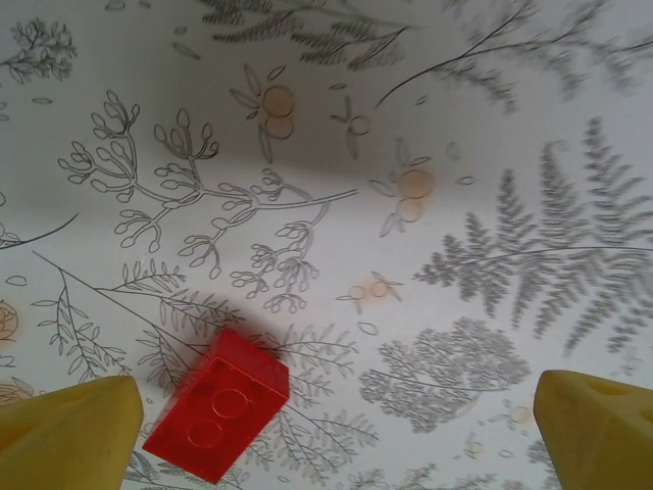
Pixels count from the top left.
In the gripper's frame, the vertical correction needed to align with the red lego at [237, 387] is 0.034 metres down.
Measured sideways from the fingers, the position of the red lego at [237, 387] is 0.035 metres to the left.
